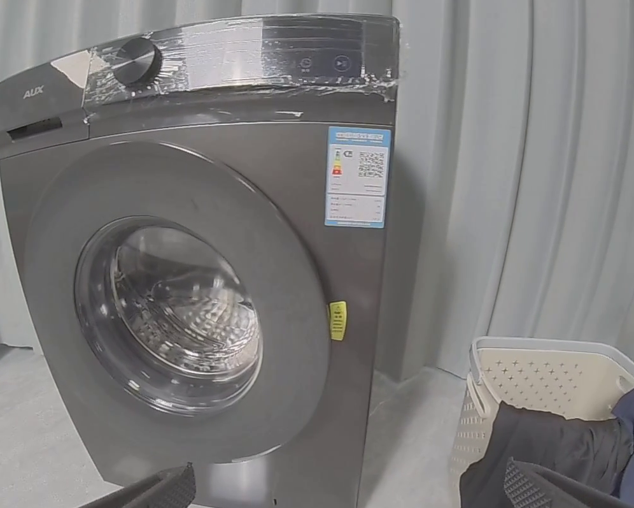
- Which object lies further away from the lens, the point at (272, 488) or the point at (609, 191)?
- the point at (609, 191)
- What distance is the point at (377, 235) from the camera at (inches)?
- 14.9 in
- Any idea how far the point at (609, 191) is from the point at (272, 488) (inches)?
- 47.3 in
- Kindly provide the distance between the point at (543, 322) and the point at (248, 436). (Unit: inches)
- 41.3 in
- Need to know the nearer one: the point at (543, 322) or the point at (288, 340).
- the point at (288, 340)
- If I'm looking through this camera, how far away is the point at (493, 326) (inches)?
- 39.4 in
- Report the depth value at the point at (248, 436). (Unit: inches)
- 16.8 in
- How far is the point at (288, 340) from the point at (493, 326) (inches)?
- 35.0 in
